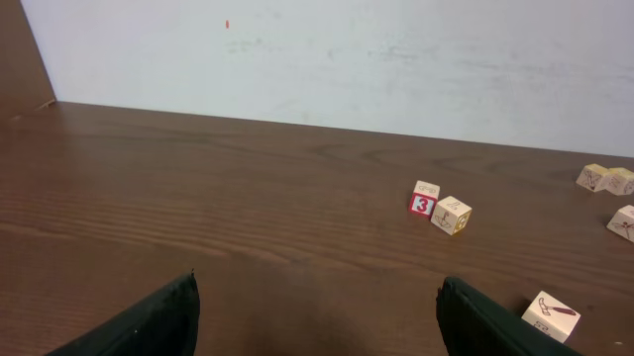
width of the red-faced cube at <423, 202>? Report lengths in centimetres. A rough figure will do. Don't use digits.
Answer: Three centimetres
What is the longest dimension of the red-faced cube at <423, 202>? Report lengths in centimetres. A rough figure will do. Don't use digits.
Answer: Four centimetres
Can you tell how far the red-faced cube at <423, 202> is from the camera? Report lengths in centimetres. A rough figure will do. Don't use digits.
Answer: Thirty-nine centimetres
